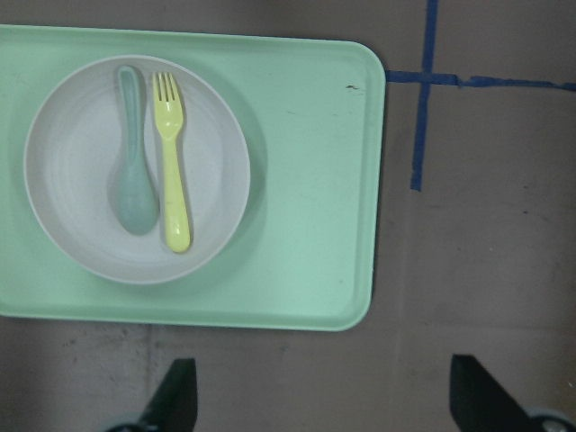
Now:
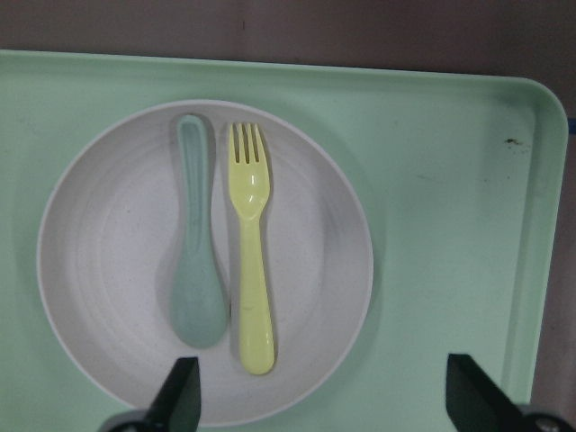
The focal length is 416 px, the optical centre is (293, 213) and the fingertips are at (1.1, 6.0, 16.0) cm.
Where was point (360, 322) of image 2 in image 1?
[243, 208]
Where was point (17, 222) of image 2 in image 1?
[11, 144]
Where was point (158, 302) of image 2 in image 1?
[109, 202]
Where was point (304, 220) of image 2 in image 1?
[208, 142]
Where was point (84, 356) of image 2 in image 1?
[57, 236]
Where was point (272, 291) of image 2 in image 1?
[188, 193]
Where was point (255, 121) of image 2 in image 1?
[170, 71]
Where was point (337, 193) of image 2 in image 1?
[226, 121]
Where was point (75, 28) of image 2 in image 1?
[52, 10]
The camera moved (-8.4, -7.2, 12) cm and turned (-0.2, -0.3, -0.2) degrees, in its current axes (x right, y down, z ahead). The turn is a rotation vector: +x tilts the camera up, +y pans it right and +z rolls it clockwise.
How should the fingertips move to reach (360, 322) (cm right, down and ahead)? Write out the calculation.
In image 1: (243, 208)
Lens distortion: small
Without the rotation = (243, 208) rotated by (0.2, 0.3, 0.2) degrees = (245, 206)
Disparity in y = 206 - 322 = -116 px
Pixels from centre = 206 - 213 = -7 px
Depth = (focal length × move down - pixels from centre × move ahead) / disparity = (416 × (-7.2) - (-7) × 12) / (-116) = (-2995.2 - (-84)) / (-116) = -2911.2 / (-116) = 25.1 cm
Right of the camera = (x - centre x) × depth / focal length = (360 - 293) × 25.1 / 416 = 4.0 cm
Down from the camera = (y - centre y) × depth / focal length = (322 - 213) × 25.1 / 416 = 6.6 cm
From the fingertips = (right, down, depth) - fingertips = (4.0, 6.6, 25.1) - (1.1, 6.0, 16.0) = (2.9, 0.6, 9.1) cm
If I closed now, would that point be between the fingertips? no
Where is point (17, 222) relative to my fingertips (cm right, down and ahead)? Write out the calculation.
In image 1: (11, 144)
Lens distortion: small
Without the rotation = (11, 144) rotated by (0.2, 0.3, 0.2) degrees = (14, 142)
Disparity in y = 142 - 222 = -80 px
Pixels from centre = 142 - 213 = -71 px
Depth = (focal length × move down - pixels from centre × move ahead) / disparity = (416 × (-7.2) - (-71) × 12) / (-80) = (-2995.2 - (-852)) / (-80) = -2143.2 / (-80) = 26.8 cm
Right of the camera = (x - centre x) × depth / focal length = (17 - 293) × 26.8 / 416 = -17.8 cm
Down from the camera = (y - centre y) × depth / focal length = (222 - 213) × 26.8 / 416 = 0.6 cm
From the fingertips = (right, down, depth) - fingertips = (-17.8, 0.6, 26.8) - (1.1, 6.0, 16.0) = (-18.9, -5.4, 10.8) cm
If I closed now, would that point be between the fingertips? no
